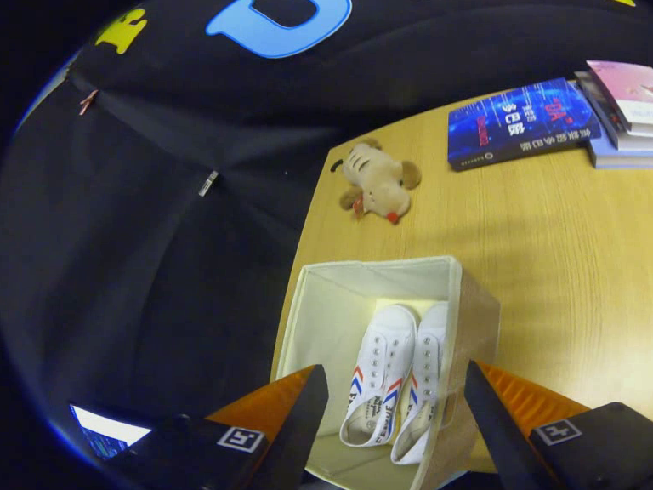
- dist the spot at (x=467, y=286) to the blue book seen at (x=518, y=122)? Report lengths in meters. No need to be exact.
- It comes to 0.35 meters.
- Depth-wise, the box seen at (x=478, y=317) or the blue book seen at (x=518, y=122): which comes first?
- It's the box.
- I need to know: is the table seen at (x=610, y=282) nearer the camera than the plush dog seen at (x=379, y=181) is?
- yes
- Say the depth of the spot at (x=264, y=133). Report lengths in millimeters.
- About 907 millimeters.
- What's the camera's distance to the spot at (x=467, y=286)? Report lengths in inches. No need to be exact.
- Around 8 inches.
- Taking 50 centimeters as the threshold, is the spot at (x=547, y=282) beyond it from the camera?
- no
